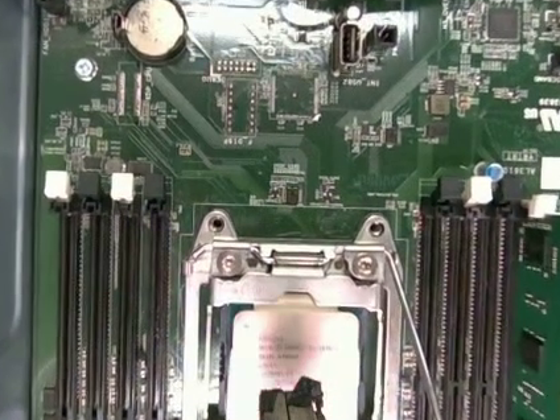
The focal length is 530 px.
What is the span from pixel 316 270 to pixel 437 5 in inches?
4.09

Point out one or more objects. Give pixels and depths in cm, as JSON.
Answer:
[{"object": "metal-framed socket", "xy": [289, 264], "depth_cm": 18.1}, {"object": "cpu", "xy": [300, 350], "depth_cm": 18.0}, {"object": "thin socket lever", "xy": [418, 342], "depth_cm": 18.9}, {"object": "green memory stick", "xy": [542, 334], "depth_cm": 17.2}, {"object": "green motherboard", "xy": [271, 97], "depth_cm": 18.4}]

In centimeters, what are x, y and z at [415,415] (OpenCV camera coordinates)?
(4.8, 7.4, 19.1)

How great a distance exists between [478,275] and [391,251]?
1.26 inches

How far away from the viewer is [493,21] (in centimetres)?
19.0

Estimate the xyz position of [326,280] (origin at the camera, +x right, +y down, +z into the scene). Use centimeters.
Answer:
(1.6, 2.4, 18.2)

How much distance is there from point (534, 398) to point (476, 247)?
0.170ft

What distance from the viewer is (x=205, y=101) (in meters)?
0.182

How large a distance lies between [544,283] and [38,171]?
17.3 cm

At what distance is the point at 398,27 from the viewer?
7.37 inches

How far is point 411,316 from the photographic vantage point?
0.189 m

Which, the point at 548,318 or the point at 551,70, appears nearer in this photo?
the point at 548,318

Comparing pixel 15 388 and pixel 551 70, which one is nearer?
pixel 15 388

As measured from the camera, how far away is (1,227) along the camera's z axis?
0.159m

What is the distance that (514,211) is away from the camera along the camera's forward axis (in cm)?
18.4

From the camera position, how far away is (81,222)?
176mm

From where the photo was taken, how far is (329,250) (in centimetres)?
18.3
